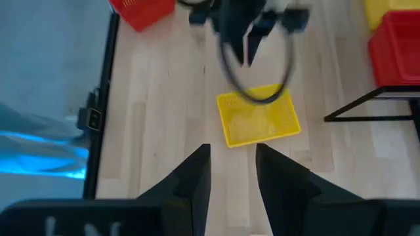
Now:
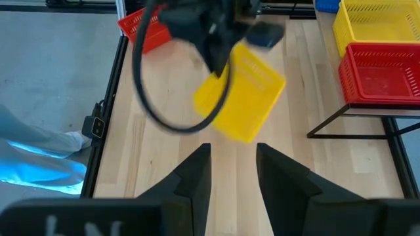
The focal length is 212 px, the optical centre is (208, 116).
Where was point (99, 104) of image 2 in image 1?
[93, 93]
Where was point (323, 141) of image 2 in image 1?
[342, 125]
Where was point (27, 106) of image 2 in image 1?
[22, 91]
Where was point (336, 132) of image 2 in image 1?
[357, 114]
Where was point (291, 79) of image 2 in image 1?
[305, 55]
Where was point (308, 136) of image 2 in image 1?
[326, 119]
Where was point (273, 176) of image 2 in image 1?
on the gripper
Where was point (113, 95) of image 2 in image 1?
[108, 81]
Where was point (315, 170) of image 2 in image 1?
[333, 157]
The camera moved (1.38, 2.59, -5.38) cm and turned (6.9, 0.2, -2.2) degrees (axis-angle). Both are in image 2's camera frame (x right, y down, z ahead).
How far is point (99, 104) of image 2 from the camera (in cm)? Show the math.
In image 1: (93, 93)
Lens distortion: small
Corrected for the turn = (93, 93) rotated by (-6.9, -0.2, 2.2) degrees = (93, 114)
Shift in y = 114 − 104 = 10 px
Pixels from centre = 114 − 116 = -2 px
Depth = (focal length × move down − pixels from centre × move ahead) / shift = (212 × 2.59 − (-2) × (-5.38)) / 10 = (549.08 − 10.76) / 10 = 538.32 / 10 = 53.8 cm
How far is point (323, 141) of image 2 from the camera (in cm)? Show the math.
In image 1: (342, 125)
Lens distortion: small
Corrected for the turn = (342, 125) rotated by (-6.9, -0.2, 2.2) degrees = (342, 156)
Shift in x = 342 − 323 = 19 px
Pixels from centre = 342 − 208 = 134 px
Depth = (focal length × move right − pixels from centre × move ahead) / shift = (212 × 1.38 − 134 × (-5.38)) / 19 = (292.56 − (-720.92)) / 19 = 1013.48 / 19 = 53.3 cm
